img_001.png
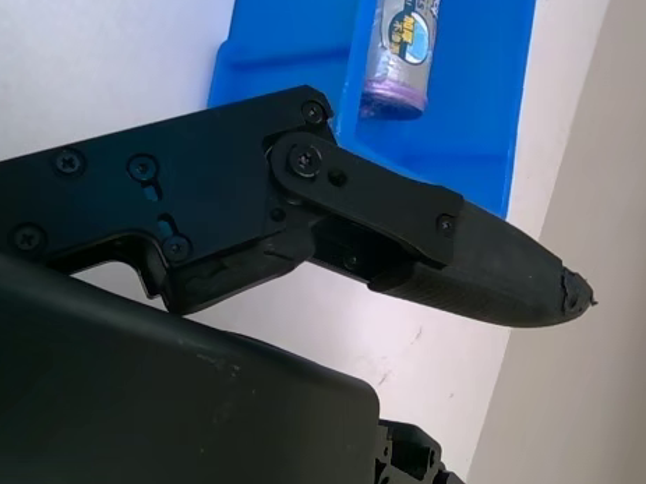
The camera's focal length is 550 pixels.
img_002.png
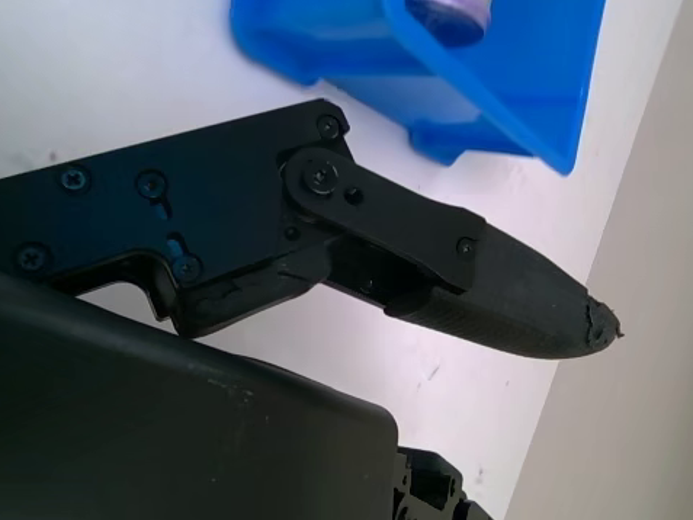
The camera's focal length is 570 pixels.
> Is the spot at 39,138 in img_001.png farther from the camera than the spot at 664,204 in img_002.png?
no
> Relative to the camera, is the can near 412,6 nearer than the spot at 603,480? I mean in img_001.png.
yes
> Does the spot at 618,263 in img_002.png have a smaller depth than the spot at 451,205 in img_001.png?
no
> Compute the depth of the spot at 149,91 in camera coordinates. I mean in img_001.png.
20.0 cm
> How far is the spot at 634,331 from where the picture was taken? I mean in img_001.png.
52.2 cm
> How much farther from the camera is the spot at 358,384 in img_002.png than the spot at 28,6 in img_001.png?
13.3 cm
